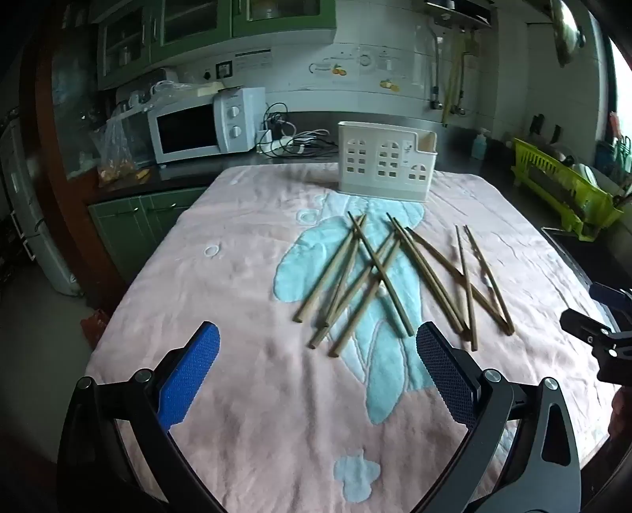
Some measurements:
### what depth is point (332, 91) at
37.6 inches.

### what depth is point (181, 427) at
5.8 inches.

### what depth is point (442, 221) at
15.9 inches.

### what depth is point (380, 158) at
16.8 inches.

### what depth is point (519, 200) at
22.0 inches.

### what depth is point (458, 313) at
9.5 inches.

